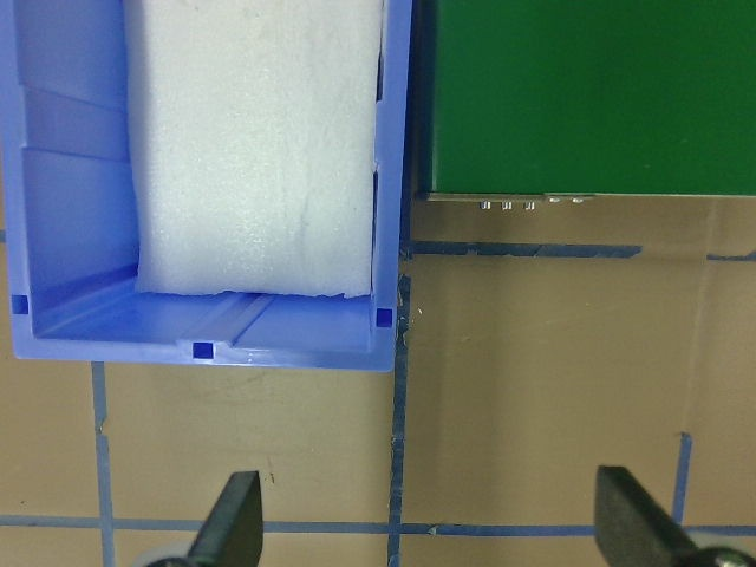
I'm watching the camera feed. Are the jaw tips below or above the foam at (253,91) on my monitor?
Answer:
Below
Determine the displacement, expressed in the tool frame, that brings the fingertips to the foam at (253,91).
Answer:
Left 10.1 centimeters, up 16.4 centimeters, forward 23.0 centimeters
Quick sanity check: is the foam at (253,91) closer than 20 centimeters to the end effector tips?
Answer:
No
